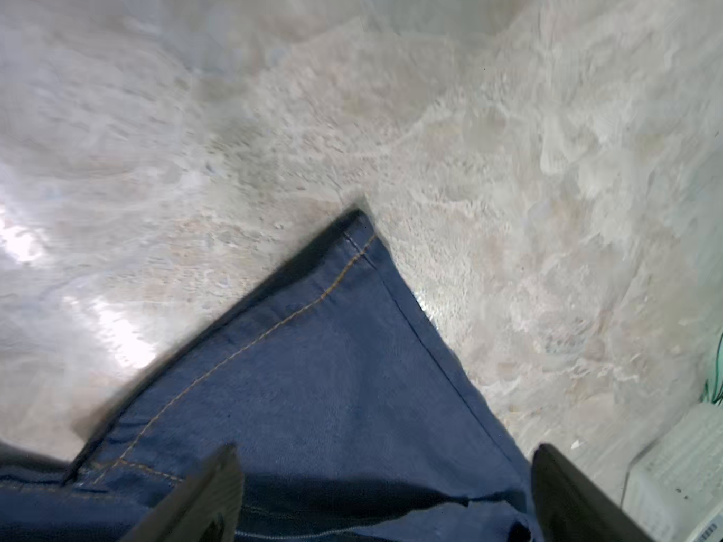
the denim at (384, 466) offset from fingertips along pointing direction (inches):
4.0
